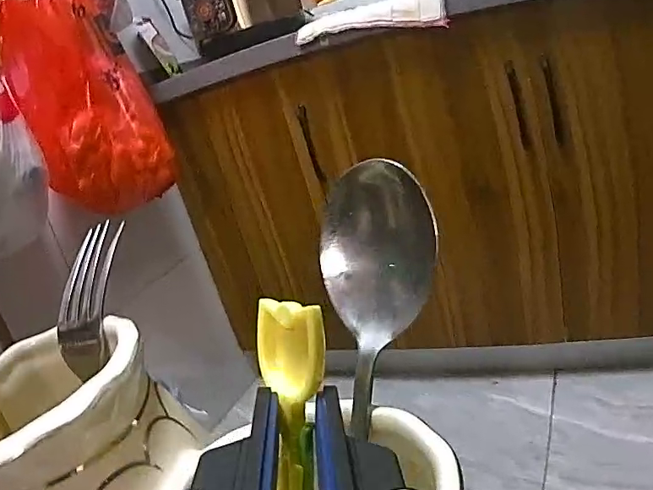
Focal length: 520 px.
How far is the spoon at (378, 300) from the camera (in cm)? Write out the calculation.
Real span ~ 2.8 cm
Opposite edges: (329, 300), (427, 300)
Apparent span = 427 - 329 = 98 px
Distance = focal length * real span / apparent span = 520 * 2.8 / 98 = 14.9 cm
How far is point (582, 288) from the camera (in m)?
0.879
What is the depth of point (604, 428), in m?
0.820
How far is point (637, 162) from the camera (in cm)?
72.7
